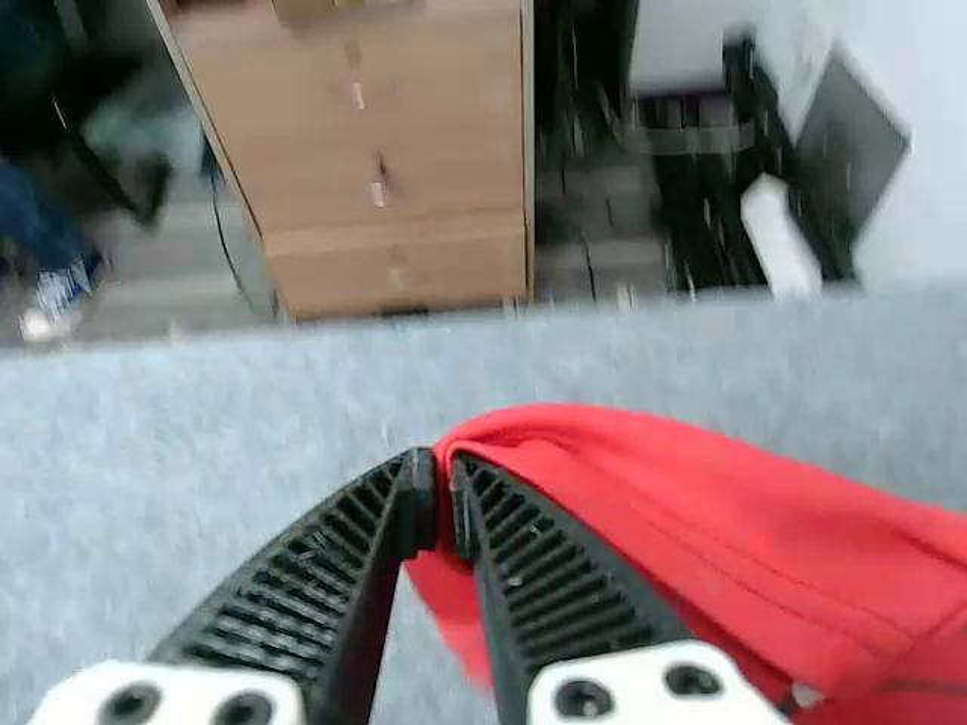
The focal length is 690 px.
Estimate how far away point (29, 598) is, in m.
0.42
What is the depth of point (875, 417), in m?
0.42
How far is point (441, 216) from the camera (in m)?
1.23
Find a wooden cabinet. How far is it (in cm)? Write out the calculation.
Pixel: (380, 136)
Endpoints: (219, 159), (532, 159)
Apparent size = 532 − 219 = 313 px
True size ≈ 51.3 cm
Distance = focal length × true size / apparent size = 690 × 51.3 / 313 = 113.1 cm
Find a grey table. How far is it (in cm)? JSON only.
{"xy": [183, 455], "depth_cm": 47.0}
